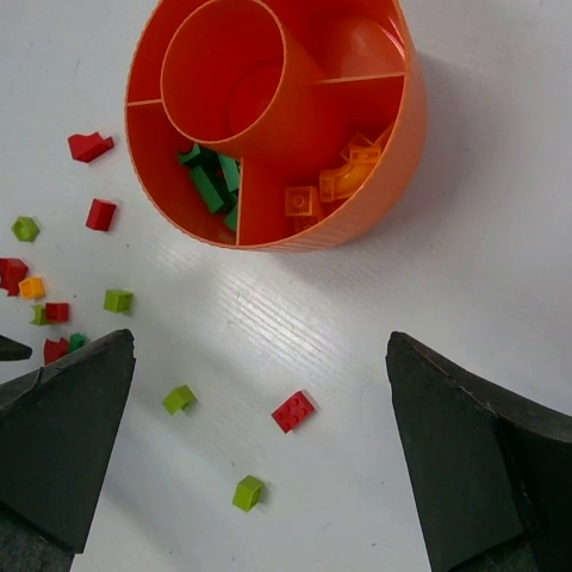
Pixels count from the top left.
> If the small dark green plastic brick seen at (25,229) were pushed straight away from the small green lego seen at (248,489), which way would it move from the camera's view, right or left?
left
> After applying np.flipud to the image, which would appear higher, the small dark green plastic brick seen at (25,229) or the small green lego seen at (248,489)?
the small green lego
> If a curtain were drawn across the photo starting from the right edge, would the small dark green plastic brick seen at (25,229) be hidden before the centre is?
no
